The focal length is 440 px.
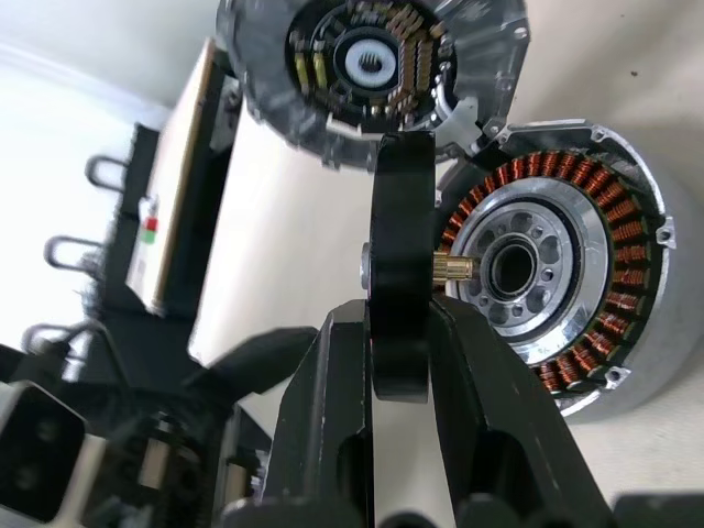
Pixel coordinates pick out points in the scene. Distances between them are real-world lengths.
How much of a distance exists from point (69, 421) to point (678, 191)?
0.674ft

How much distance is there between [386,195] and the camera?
3.58 inches

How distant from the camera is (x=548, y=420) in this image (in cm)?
6.2

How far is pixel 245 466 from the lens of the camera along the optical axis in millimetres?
186

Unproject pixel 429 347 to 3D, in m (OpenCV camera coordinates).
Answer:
(0.017, 0.018, 0.094)

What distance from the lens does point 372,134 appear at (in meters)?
0.158

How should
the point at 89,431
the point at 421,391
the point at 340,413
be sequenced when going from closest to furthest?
the point at 340,413 < the point at 421,391 < the point at 89,431

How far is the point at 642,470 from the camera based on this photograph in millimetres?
117

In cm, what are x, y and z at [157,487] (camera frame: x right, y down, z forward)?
(-7.0, 8.0, 15.6)

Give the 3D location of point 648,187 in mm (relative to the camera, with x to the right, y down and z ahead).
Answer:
(76, -20, 110)

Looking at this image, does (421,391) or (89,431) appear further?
(89,431)

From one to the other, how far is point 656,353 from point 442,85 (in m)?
0.095

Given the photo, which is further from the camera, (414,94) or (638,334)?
(414,94)

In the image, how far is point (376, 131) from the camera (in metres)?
0.156

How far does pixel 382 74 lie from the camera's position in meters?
0.136

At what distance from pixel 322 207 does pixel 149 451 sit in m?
0.204

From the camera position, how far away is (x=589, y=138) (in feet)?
0.405

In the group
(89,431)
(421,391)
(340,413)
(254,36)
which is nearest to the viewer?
(340,413)

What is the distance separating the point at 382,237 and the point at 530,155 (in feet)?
0.264

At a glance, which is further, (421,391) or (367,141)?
(367,141)

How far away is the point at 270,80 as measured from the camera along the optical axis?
0.462 feet

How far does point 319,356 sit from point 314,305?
235mm

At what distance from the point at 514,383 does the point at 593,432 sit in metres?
0.085
